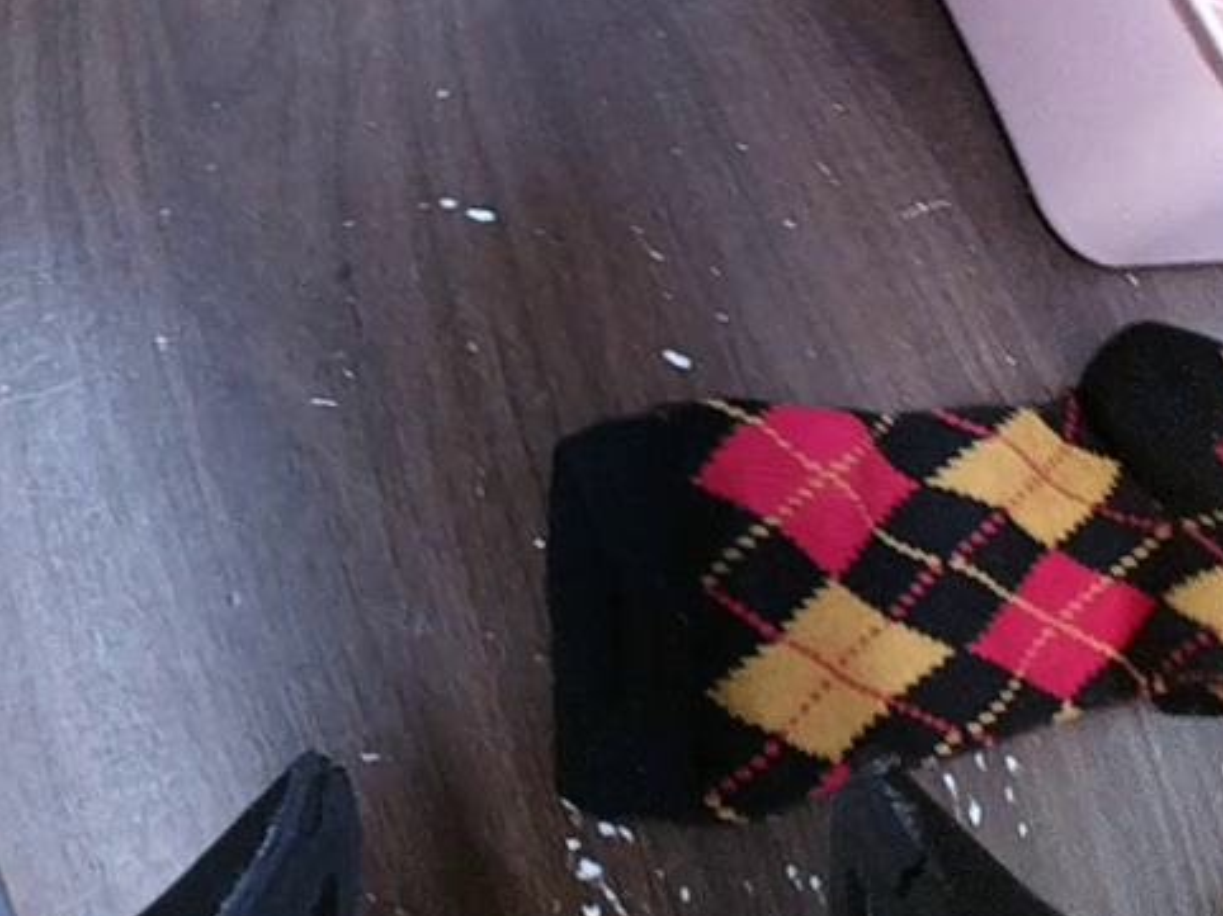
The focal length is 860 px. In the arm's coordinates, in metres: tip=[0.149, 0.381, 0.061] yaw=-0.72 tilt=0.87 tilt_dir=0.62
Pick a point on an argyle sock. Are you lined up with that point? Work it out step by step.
Argyle sock: at (800, 597)
Spot straight below the gripper: (513, 770)
Offset right in the picture ≈ 0.052 m
Offset up in the picture ≈ 0.031 m
Picture right, in the arm's axes = (cos(yaw), sin(yaw)) = (cos(-0.72), sin(-0.72)) = (0.752, -0.659)
Picture up, in the arm's axes = (-sin(yaw), cos(yaw)) = (0.659, 0.752)
Move = offset right × picture right + offset up × picture up = 0.052 × (0.752, -0.659) + 0.031 × (0.659, 0.752) = (0.060, -0.011) m
New position = tip + move = (0.149, 0.381) + (0.060, -0.011) = (0.209, 0.370) m
Distance to move = √(0.060² + (-0.011)²) = 0.061 m
Lined up (within 0.02 m)? 0.061 ≥ 0.02, so no
